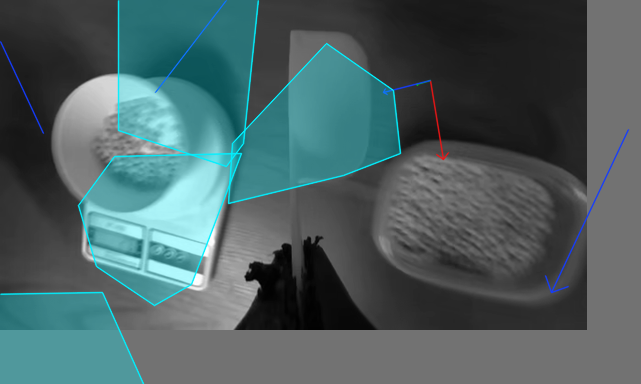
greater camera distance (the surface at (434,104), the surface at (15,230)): the surface at (15,230)
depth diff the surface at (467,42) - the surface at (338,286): 231 mm
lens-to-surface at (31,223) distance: 356 mm
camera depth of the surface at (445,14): 299 mm
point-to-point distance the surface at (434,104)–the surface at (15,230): 507 mm
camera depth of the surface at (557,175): 237 mm
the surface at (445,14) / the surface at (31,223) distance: 523 mm
